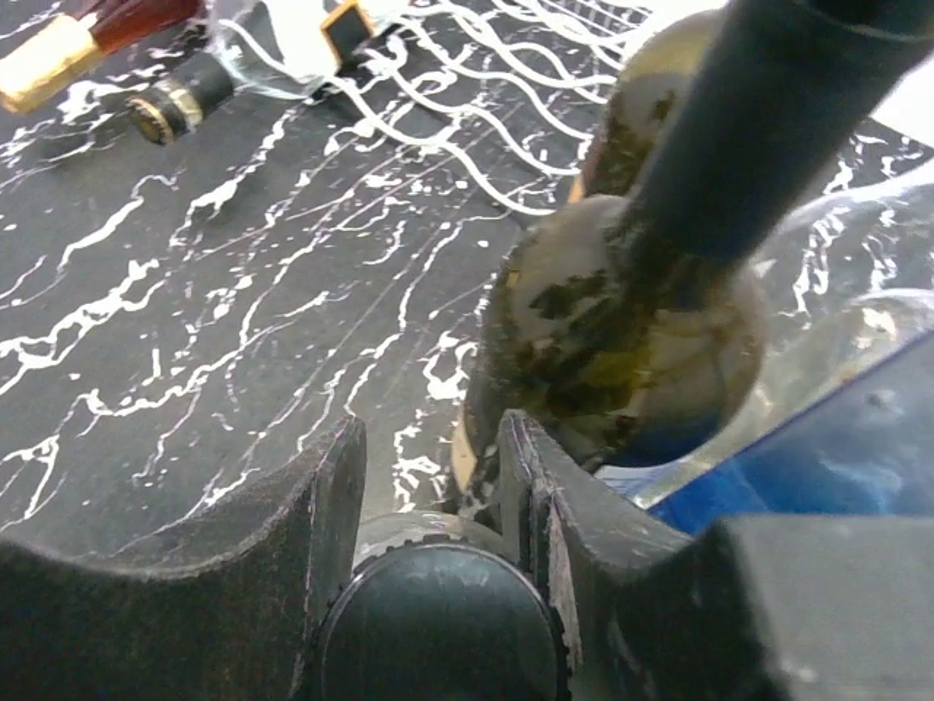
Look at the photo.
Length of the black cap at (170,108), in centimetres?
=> 6.0 cm
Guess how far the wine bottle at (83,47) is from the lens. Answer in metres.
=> 0.385 m
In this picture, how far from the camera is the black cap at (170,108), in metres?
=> 0.346 m
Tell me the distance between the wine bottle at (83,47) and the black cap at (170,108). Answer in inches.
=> 3.9 in
